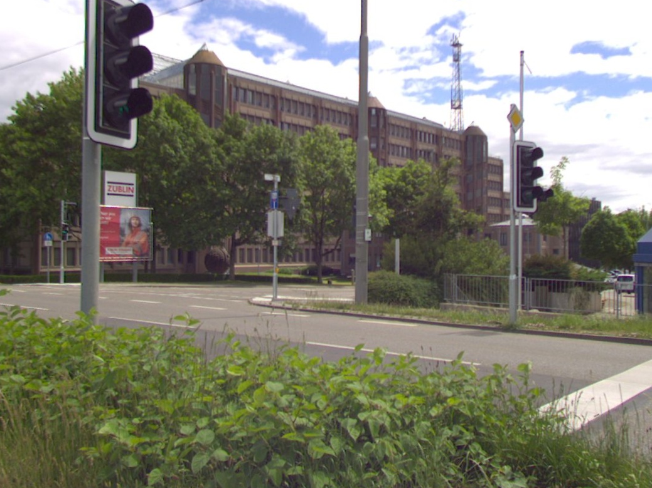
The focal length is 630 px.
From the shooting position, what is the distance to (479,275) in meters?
19.3

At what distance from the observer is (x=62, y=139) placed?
140ft

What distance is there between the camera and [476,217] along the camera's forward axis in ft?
81.1

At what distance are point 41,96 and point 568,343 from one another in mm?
47505

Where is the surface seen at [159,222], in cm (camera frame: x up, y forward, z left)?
(140, 4218, 1123)

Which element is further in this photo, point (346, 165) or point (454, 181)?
point (346, 165)

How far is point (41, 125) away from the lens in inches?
1738

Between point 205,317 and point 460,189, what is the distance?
1432 centimetres

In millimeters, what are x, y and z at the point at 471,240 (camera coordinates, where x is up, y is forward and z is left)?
(124, 24049, -5590)

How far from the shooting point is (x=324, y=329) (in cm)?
1183

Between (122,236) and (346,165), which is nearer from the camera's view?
(122,236)

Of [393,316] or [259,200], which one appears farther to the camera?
[259,200]

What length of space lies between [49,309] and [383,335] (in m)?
10.0

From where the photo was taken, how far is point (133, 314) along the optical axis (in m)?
14.9

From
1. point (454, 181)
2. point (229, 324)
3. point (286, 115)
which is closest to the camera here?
point (229, 324)

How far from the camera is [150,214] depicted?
39.8 metres

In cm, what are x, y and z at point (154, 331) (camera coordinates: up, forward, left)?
(-156, 1158, 317)

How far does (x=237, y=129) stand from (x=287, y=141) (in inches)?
173

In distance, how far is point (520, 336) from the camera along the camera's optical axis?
36.7ft

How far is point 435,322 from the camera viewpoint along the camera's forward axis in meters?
13.0

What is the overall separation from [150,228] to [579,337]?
3307 centimetres

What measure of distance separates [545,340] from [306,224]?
3232cm

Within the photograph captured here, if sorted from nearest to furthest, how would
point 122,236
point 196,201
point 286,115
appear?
point 122,236, point 196,201, point 286,115
